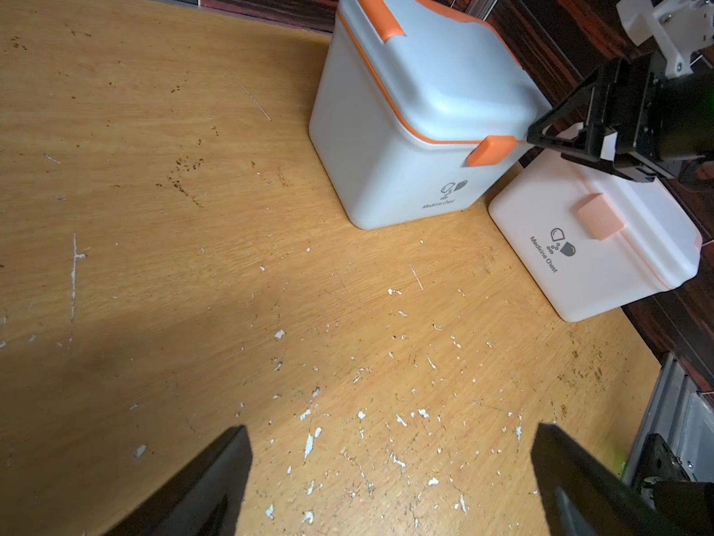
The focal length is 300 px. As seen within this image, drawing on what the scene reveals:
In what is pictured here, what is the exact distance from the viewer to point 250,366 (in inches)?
9.20

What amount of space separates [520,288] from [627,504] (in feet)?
1.241

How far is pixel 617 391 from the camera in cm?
39.2

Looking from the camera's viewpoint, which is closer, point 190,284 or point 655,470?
point 190,284

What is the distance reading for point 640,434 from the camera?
0.370 m

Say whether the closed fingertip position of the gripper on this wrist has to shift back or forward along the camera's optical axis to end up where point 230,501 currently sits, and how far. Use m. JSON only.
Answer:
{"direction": "back", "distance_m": 0.017}

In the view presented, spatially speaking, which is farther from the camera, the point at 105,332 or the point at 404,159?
the point at 404,159

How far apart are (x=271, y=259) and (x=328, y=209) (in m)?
0.087

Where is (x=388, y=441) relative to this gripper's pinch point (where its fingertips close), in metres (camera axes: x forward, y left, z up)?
(0.152, -0.018, -0.083)

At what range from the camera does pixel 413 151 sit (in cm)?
24.5

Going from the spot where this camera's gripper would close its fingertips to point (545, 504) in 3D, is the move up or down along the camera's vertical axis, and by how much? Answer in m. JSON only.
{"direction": "down", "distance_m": 0.018}

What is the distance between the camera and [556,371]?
0.360 metres

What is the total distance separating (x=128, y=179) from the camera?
26.3 centimetres

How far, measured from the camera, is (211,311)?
0.241m

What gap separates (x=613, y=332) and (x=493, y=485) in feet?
1.182

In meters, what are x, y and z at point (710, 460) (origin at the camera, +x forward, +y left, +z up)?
(0.395, -0.531, -0.271)

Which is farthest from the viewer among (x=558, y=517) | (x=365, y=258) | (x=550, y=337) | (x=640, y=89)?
(x=550, y=337)

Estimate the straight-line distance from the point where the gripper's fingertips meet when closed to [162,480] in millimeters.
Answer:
170

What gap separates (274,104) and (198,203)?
16.4 cm

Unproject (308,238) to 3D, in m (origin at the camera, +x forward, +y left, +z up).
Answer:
(0.304, 0.046, 0.027)

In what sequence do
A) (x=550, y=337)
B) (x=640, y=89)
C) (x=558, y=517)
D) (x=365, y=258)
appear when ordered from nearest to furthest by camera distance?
(x=558, y=517) → (x=640, y=89) → (x=365, y=258) → (x=550, y=337)

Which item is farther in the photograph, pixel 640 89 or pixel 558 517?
pixel 640 89

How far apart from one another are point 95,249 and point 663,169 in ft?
1.378

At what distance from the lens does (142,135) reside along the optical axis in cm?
28.6

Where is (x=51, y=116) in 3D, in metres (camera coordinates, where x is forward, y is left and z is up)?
(0.263, 0.238, 0.111)

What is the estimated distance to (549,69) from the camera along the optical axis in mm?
530

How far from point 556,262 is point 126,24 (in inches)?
21.85
